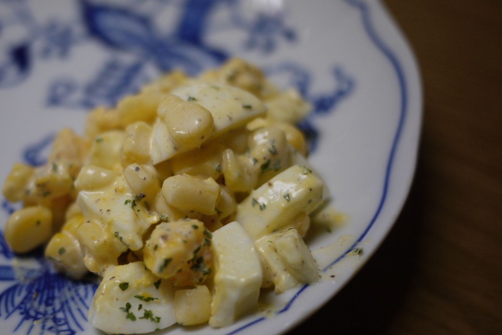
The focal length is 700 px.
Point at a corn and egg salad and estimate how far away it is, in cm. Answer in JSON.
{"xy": [177, 200], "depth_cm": 14.4}
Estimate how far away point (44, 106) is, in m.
0.197
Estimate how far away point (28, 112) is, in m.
0.195
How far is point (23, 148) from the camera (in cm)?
18.8
